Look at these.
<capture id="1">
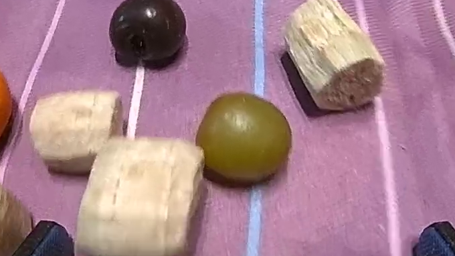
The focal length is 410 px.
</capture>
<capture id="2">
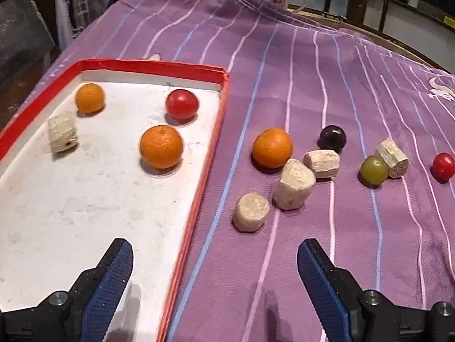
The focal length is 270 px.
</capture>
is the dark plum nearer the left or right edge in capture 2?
Right

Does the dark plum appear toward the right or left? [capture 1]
Left

